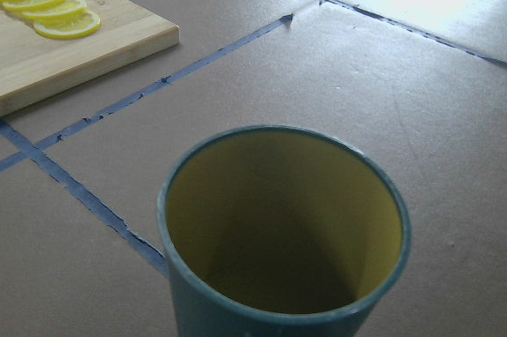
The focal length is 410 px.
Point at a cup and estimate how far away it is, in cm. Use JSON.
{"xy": [285, 226], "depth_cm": 19.2}
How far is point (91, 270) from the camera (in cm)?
22.4
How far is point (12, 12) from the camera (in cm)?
39.3
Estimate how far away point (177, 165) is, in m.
0.142
